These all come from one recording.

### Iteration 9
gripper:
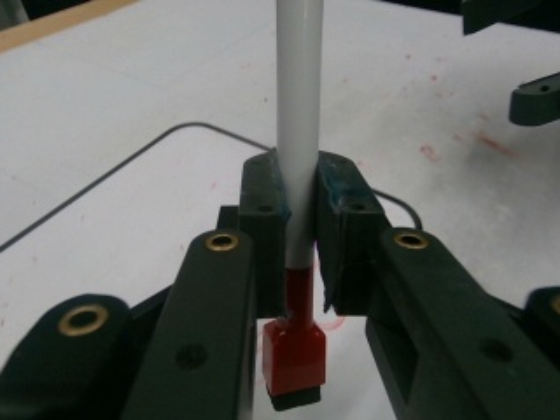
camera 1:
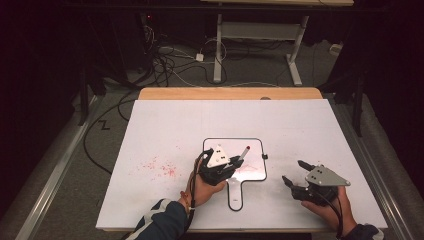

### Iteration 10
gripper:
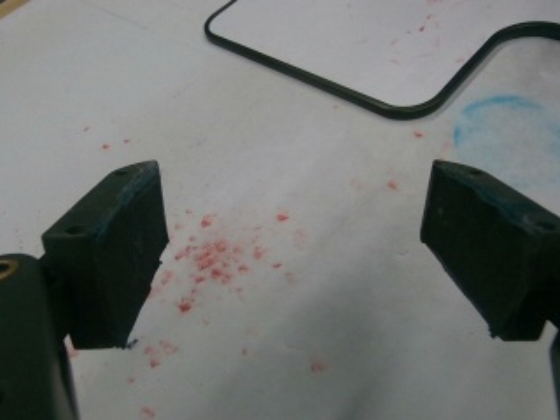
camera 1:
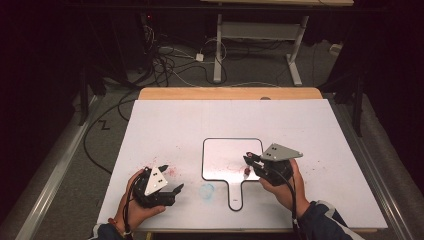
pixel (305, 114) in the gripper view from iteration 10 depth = 18.3 cm.
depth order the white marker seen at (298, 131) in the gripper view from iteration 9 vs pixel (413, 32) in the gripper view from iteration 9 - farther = Pixel (413, 32) in the gripper view from iteration 9.
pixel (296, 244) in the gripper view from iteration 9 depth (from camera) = 10.3 cm.
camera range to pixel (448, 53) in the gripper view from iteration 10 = 18.2 cm.
